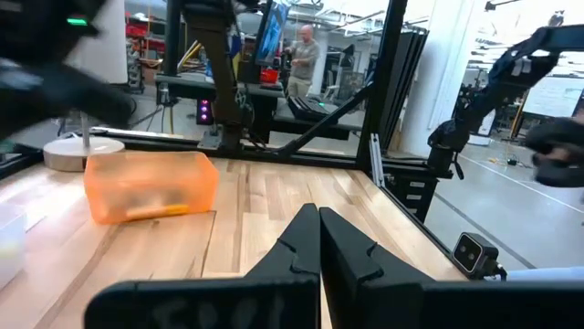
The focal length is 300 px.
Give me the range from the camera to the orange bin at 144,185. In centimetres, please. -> 42.0 centimetres
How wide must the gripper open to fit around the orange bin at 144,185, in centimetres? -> 9.7 centimetres
